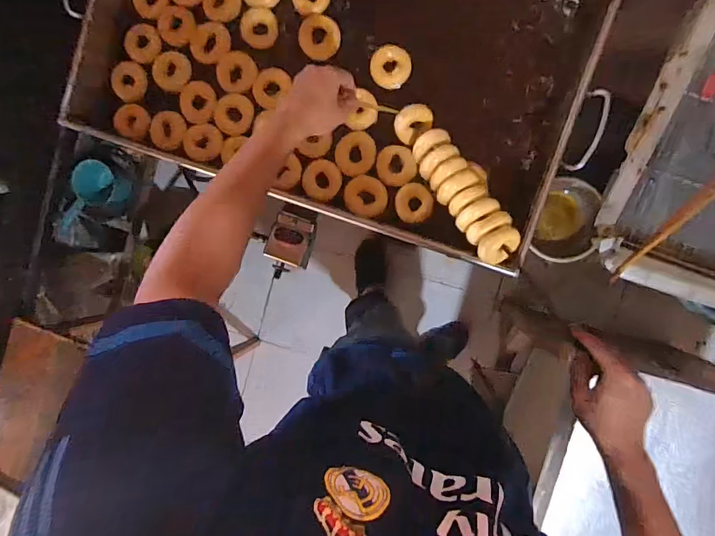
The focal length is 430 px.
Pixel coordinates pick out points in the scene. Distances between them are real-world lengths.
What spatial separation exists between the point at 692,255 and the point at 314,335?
1.254m

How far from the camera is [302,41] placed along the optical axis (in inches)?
30.89

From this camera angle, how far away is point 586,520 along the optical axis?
31.95 inches

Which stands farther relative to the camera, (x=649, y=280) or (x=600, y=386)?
(x=649, y=280)

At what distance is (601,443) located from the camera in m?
0.518

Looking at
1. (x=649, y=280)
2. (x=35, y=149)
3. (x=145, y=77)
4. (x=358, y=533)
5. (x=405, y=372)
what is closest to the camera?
(x=358, y=533)

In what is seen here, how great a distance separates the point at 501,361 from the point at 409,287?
16.53 inches

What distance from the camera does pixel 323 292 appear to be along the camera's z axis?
5.575ft

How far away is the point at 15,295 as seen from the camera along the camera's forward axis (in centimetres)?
105.9

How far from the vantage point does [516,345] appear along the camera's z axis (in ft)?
4.356

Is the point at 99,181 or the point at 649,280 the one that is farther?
the point at 99,181

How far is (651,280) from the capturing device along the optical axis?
691mm

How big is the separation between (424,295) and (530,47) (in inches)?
39.22

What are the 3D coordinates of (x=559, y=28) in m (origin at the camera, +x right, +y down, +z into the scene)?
(0.339, -0.401, 0.722)

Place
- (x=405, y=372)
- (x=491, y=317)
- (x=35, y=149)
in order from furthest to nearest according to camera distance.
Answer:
(x=491, y=317)
(x=35, y=149)
(x=405, y=372)

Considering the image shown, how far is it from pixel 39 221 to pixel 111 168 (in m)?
0.411

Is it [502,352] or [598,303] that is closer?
[502,352]

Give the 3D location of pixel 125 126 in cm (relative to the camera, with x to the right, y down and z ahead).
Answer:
(-45.0, -27.4, 83.3)

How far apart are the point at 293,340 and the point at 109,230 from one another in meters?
0.782

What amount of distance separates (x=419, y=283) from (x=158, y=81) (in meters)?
1.073

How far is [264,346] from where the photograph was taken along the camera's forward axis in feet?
5.487

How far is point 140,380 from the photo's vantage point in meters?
0.315

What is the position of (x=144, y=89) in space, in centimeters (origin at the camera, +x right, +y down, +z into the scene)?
(-41.2, -34.5, 83.2)
